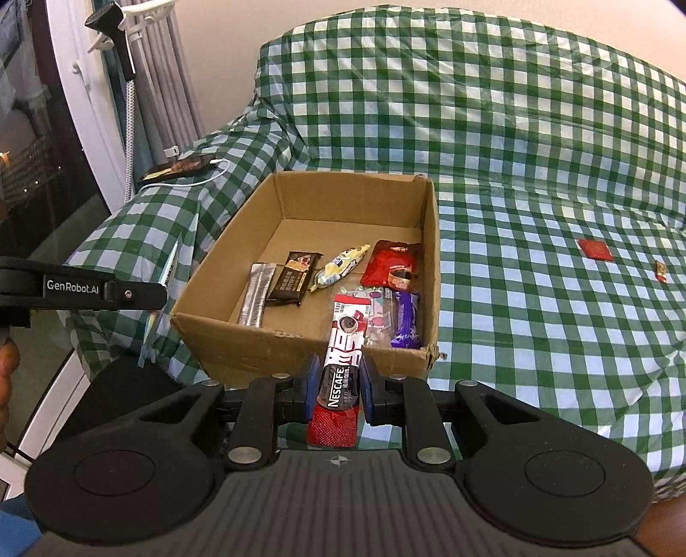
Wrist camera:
Estimate, in the real 3D scene, the distance from the yellow packet near [339, 268] to the purple bar near [406, 319].
a) 8 inches
b) 6 inches
c) 18 inches
d) 12 inches
b
From where this photo was taken, how far away is the yellow packet near [339, 268]?
a) 12 inches
b) 28 inches
c) 42 inches
d) 19 inches
d
So how far away from us is the point at [568, 100] in this picture?
a) 11 inches
b) 20 inches
b
Estimate how far from the lens the point at [401, 106] is.
a) 111 inches
b) 26 inches
c) 53 inches
d) 229 inches
b
The purple bar near [406, 319] vs the red-and-black Nescafe stick near [345, 364]: how much deeper into the scene is the first?
a) 18 inches
b) 9 inches
b
Give me the range from the camera to the red square packet near [594, 250].
a) 30 inches
b) 46 inches
c) 71 inches
d) 20 inches
d
Estimate how far from the lens the point at [105, 213] is.
a) 21 inches
b) 30 inches
c) 42 inches
d) 15 inches
c
Distance of the open cardboard box near [240, 339] from the lens?
a) 12 inches
b) 7 inches
c) 22 inches
a
